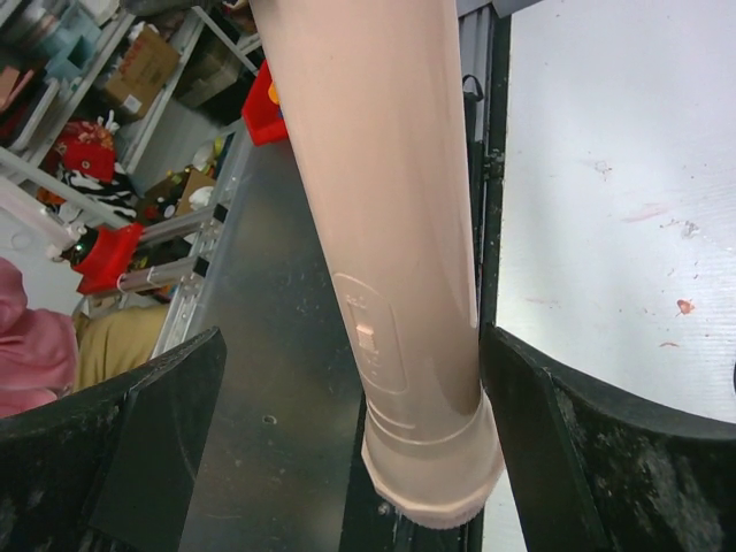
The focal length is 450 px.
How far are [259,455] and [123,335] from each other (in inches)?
22.91

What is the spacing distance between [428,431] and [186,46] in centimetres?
271.3

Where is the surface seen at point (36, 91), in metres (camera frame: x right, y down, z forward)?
(-1.242, -0.694, 1.655)

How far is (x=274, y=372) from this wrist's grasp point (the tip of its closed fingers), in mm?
473

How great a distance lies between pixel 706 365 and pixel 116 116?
2.381m

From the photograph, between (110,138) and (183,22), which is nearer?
(110,138)

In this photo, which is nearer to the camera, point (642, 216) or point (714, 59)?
point (642, 216)

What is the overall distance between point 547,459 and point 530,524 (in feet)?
0.073

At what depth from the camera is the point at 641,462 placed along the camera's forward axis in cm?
6.2

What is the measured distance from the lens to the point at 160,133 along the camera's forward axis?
2425mm

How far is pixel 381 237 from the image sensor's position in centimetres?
9.7

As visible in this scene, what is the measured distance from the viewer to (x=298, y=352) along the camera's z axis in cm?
58.5

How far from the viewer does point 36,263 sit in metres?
1.548

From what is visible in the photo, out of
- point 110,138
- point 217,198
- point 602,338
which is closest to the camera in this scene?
point 602,338

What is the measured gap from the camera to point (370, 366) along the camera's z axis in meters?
0.119

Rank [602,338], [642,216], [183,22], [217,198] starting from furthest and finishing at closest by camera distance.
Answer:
[183,22] > [217,198] > [642,216] > [602,338]

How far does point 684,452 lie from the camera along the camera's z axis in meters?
0.053

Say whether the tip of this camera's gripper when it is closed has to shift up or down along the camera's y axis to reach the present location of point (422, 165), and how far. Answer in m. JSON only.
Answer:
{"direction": "up", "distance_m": 0.042}

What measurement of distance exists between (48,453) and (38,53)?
2.274m

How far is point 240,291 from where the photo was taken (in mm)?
722

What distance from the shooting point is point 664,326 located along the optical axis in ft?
1.196

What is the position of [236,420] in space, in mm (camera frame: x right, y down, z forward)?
(-177, 187, 592)

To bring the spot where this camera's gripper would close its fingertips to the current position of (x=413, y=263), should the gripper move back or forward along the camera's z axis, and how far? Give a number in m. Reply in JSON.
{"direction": "back", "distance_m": 0.049}

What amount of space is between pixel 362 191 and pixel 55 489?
0.237 feet

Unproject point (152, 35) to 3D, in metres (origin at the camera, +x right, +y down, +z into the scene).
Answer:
(-1.045, -1.163, 2.132)

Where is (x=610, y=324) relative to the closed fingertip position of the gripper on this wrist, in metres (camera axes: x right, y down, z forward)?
(0.213, 0.021, 0.239)

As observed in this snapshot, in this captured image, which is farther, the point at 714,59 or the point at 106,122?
the point at 106,122
